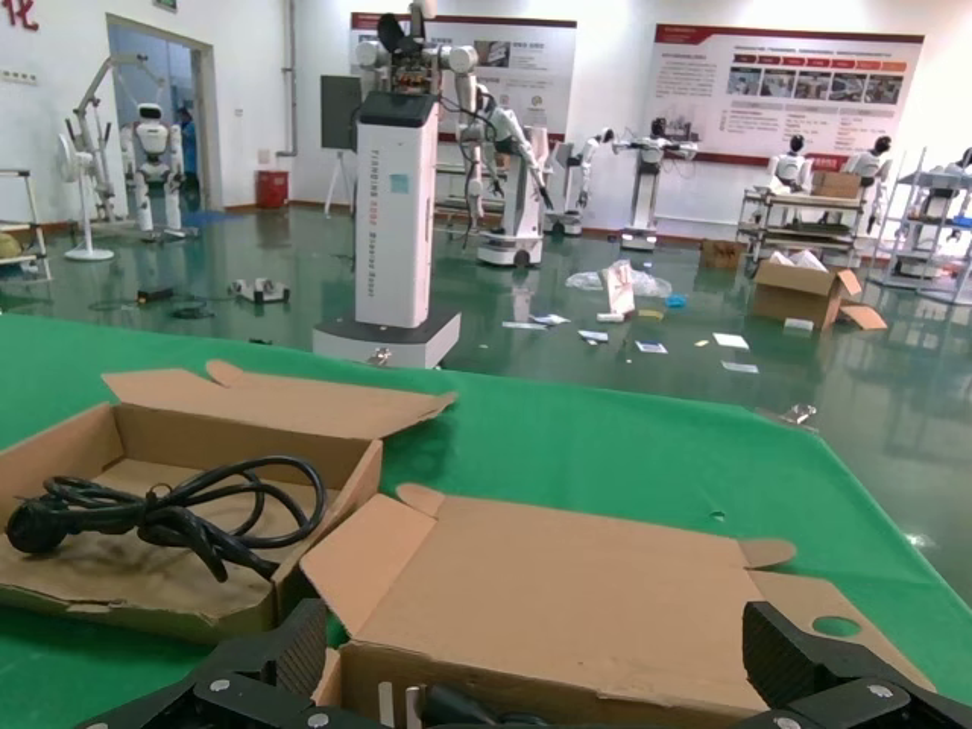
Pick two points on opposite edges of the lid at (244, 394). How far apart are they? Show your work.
Actual size ≈ 30.6 cm
Opposite edges: (104, 375), (424, 419)
Apparent size = √((424 - 104)² + (419 - 375)²) = 323 px
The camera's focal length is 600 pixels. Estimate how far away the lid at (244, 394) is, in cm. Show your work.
Distance = focal length · actual size / apparent size = 600 · 30.6 / 323 = 56.8 cm
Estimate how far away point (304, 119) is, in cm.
686.4
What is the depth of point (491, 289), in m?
4.722
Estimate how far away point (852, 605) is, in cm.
41.9
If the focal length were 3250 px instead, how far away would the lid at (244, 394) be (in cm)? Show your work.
Distance = focal length · actual size / apparent size = 3250 · 30.6 / 323 = 307.9 cm
